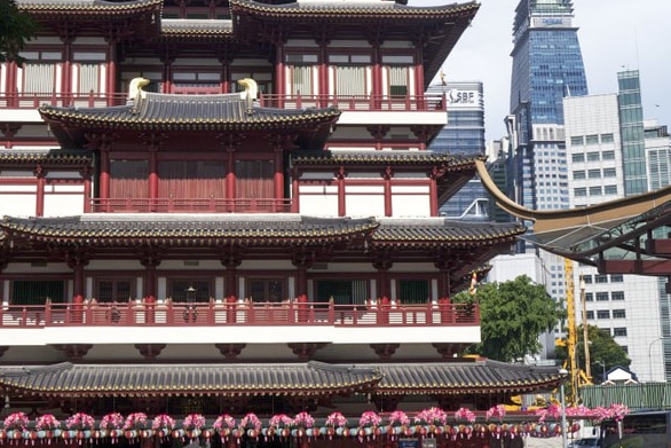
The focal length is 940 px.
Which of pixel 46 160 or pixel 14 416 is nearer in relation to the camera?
pixel 14 416

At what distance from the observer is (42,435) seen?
3476 centimetres

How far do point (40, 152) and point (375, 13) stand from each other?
54.9 feet

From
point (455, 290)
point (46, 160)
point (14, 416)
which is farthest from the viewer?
point (455, 290)

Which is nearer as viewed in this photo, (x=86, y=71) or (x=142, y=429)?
(x=142, y=429)

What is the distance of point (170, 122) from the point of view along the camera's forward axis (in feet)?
131

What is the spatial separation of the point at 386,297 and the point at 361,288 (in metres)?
1.20

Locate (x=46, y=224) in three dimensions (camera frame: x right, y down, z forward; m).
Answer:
(-12.05, 0.00, 38.70)

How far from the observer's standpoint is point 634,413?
58704mm

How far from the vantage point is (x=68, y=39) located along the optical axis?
4387 cm

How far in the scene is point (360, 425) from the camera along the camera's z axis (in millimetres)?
37030

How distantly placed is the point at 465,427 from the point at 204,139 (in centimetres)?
1676

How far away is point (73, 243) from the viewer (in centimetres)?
3789

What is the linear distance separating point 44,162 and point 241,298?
1086cm

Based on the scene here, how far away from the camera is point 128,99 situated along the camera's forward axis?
43.1 metres

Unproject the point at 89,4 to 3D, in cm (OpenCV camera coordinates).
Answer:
(-1165, -1043, 4392)

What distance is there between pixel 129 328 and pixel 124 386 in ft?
9.78

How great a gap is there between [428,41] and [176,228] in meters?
16.8

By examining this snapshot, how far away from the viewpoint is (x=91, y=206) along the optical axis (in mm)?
40976

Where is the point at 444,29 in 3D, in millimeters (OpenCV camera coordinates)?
(5349, -9547, 46356)

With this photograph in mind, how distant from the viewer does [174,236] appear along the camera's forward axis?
37683 millimetres

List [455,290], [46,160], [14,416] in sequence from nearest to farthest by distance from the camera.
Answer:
1. [14,416]
2. [46,160]
3. [455,290]

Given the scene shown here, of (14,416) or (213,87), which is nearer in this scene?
(14,416)
